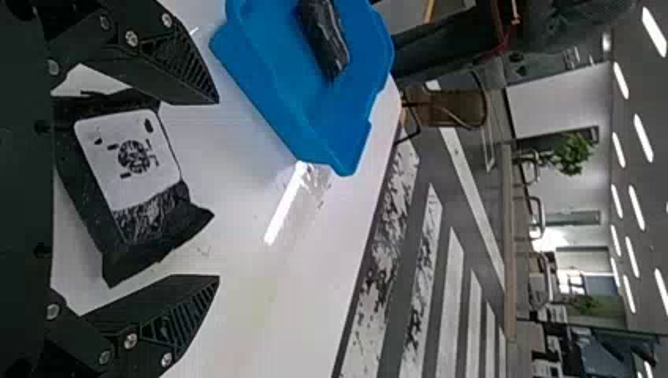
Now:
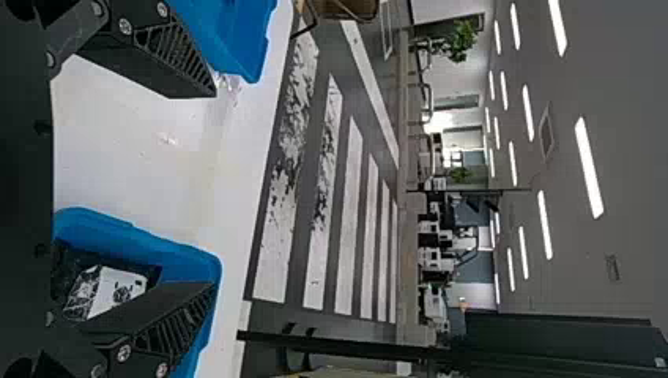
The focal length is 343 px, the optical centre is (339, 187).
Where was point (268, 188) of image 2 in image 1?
[356, 303]
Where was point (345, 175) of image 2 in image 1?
[444, 294]
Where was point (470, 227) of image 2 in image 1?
[607, 377]
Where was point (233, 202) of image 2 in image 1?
[299, 349]
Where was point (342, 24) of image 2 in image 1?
[443, 135]
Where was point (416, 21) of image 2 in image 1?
[518, 135]
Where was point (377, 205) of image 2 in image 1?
[480, 333]
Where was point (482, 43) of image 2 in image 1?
[600, 156]
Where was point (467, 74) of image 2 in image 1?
[582, 188]
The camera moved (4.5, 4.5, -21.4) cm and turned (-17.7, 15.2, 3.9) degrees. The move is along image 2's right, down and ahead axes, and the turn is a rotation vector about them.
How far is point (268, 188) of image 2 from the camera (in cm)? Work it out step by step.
Match in image 1: (356, 303)
Lens distortion: small
With the camera's turn undone = (356, 303) rotated by (17.7, -15.2, -3.9) degrees = (269, 195)
Shift in y = 195 - 188 = 7 px, too small to triangulate
Estimated depth ≈ 224.1 cm
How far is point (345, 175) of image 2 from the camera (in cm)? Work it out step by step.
Match in image 1: (444, 294)
Lens distortion: small
With the camera's turn undone = (444, 294) rotated by (17.7, -15.2, -3.9) degrees = (350, 178)
Shift in x = 350 - 345 = 5 px, too small to triangulate
Estimated depth ≈ 384.4 cm
